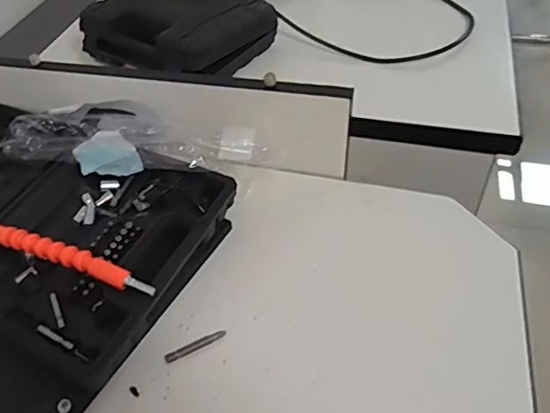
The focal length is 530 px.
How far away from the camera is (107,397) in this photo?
370 millimetres

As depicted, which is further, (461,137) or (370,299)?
(461,137)

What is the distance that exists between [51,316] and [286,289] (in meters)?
0.182

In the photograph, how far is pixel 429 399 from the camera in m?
0.374

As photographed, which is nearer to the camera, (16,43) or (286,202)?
(286,202)

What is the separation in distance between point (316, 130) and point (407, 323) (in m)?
0.193

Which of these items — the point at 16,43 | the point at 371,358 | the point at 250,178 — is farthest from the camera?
the point at 16,43

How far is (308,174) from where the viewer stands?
51.9cm

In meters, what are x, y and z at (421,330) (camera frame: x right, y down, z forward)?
(0.100, 0.085, 0.407)

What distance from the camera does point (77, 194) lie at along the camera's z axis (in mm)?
469

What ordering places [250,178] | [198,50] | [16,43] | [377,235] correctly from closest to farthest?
1. [377,235]
2. [250,178]
3. [198,50]
4. [16,43]

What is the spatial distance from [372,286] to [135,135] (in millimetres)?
244

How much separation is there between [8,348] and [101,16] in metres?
0.408

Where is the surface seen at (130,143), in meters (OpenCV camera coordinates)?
(-0.136, -0.059, 0.477)

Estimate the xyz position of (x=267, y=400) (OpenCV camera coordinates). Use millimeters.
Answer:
(-8, 130, 379)

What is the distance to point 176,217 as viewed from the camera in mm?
441

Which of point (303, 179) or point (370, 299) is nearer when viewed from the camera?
point (370, 299)

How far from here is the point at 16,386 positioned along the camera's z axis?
13.74 inches

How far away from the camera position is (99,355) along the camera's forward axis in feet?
1.182

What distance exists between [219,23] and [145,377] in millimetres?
387

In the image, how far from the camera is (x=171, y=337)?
0.401 metres

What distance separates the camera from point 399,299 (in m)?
0.424

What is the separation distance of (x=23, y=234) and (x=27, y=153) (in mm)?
104
